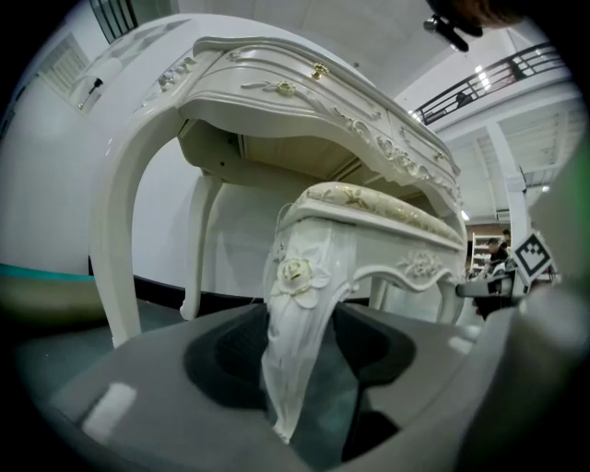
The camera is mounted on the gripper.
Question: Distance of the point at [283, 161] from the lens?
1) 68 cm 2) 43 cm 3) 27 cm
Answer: 2)

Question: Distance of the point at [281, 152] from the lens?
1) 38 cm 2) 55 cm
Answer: 1)

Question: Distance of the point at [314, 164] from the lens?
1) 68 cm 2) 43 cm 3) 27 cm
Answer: 2)

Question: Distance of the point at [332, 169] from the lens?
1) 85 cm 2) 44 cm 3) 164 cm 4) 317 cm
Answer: 2)

